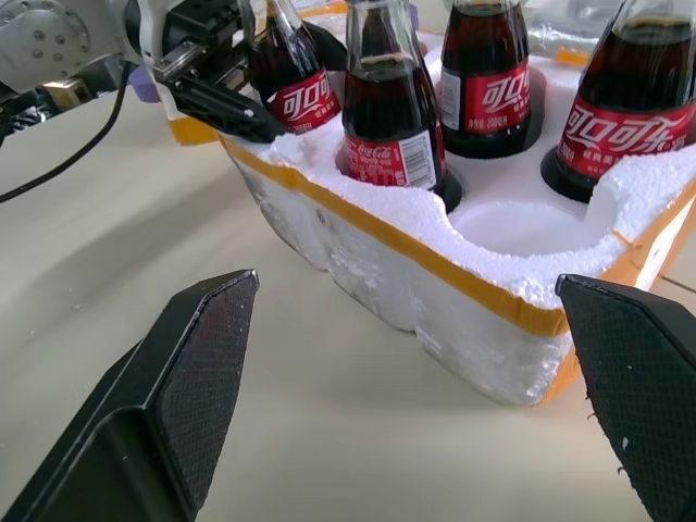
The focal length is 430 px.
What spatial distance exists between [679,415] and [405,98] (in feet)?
0.512

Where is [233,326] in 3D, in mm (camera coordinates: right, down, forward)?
(-22, 13, 85)

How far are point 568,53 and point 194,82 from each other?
0.208 metres

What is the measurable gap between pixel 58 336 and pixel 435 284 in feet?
0.913

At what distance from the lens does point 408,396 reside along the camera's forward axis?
0.230 m

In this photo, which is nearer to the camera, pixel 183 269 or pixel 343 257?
pixel 343 257

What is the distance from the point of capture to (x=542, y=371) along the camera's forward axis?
0.169 metres

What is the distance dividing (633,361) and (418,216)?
0.112 meters

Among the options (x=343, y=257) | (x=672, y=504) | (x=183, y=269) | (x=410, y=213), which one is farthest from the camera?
(x=183, y=269)

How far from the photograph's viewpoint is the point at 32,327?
0.315m

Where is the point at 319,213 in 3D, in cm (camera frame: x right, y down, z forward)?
(-1.3, -2.5, 23.0)

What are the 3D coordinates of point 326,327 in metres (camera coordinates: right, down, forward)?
(-0.011, 0.043, 0.270)

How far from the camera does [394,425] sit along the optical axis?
21.9 cm

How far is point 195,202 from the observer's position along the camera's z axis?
0.397 metres

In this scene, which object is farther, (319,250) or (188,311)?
(319,250)

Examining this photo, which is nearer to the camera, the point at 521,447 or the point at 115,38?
the point at 521,447

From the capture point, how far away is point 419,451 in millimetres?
208

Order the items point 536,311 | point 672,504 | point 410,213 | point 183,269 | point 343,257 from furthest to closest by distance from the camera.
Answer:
point 183,269
point 343,257
point 410,213
point 536,311
point 672,504

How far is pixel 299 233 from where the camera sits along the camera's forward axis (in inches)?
11.01

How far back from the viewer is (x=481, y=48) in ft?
0.714

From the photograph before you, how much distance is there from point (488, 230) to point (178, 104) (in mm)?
184

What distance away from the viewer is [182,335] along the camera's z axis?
66 millimetres

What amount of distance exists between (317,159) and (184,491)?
18.4cm
